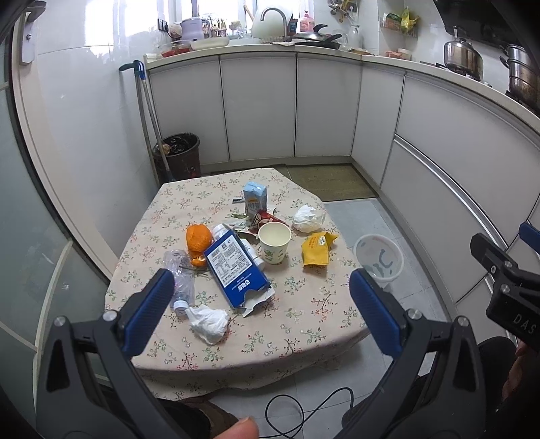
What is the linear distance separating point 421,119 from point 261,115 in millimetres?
812

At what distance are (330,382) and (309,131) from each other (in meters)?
1.216

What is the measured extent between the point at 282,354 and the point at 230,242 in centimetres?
26.0

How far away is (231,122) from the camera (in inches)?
41.91

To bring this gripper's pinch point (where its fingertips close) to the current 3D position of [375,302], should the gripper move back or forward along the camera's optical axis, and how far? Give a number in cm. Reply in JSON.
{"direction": "back", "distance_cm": 5.1}

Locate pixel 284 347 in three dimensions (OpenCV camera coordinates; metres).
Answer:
(0.044, 0.252, 0.327)

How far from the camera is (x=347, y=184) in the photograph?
115.9 cm

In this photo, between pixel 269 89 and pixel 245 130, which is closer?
pixel 269 89

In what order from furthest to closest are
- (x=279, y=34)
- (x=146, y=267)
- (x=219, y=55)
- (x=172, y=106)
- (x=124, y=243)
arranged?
(x=279, y=34), (x=172, y=106), (x=219, y=55), (x=124, y=243), (x=146, y=267)

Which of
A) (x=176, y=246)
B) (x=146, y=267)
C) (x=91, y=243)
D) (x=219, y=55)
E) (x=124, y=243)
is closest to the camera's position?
(x=91, y=243)

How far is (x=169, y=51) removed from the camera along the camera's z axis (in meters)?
0.822

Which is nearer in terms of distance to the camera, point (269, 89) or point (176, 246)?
point (176, 246)

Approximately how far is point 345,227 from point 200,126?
0.926 meters

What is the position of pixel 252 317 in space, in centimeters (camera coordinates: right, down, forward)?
(-1.7, 20.9, 37.9)

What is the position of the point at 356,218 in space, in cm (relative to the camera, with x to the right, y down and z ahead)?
(47.1, 3.0, 94.5)

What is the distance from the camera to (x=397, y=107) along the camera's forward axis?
709 mm

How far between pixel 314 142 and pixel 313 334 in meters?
1.109

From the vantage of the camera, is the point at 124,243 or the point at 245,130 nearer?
the point at 124,243

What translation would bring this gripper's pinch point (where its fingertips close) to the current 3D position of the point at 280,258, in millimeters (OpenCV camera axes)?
(45, 71, 335)

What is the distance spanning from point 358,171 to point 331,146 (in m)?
0.258

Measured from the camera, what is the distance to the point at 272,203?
2.123ft

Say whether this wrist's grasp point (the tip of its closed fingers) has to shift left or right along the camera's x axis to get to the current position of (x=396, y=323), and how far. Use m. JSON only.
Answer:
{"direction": "right", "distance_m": 0.056}

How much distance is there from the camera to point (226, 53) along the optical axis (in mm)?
803

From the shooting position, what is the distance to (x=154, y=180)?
3.196 ft

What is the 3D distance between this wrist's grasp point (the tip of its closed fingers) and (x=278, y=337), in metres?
0.295

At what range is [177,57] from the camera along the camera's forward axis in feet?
2.513

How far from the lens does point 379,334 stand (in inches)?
2.82
